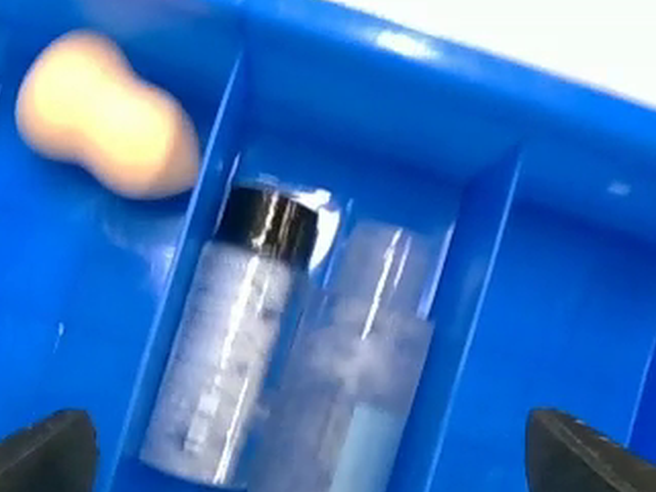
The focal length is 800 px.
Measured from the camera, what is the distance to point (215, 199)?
0.778ft

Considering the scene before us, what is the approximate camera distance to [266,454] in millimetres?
230

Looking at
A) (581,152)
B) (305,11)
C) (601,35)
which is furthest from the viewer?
(601,35)

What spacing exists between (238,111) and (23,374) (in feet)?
0.36

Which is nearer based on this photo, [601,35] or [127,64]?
[127,64]

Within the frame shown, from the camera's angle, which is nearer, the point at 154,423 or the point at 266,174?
the point at 154,423

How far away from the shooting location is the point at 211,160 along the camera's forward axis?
21.8cm

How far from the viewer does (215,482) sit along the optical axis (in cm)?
22.4

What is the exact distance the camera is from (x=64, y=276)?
0.26 metres

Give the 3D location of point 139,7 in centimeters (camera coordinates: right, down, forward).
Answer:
(-4.8, -6.0, 21.0)

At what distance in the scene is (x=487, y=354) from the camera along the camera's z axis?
26.8 cm

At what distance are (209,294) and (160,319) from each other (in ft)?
0.08

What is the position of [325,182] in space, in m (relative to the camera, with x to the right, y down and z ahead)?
(-0.001, -0.020, 0.269)

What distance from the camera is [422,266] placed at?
0.25 meters

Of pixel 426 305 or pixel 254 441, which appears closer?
pixel 254 441

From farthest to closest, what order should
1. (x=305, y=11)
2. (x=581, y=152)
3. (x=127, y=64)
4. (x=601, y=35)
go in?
(x=601, y=35) > (x=127, y=64) > (x=581, y=152) > (x=305, y=11)

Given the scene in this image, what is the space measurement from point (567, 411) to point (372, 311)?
0.283 ft

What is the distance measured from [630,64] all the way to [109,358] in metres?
0.21

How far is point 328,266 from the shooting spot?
26.0cm

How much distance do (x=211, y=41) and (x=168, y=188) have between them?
50 mm

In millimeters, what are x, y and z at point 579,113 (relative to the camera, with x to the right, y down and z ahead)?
(61, -32, 198)

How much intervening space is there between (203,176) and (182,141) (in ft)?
0.10

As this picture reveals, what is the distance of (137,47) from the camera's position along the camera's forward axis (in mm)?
237
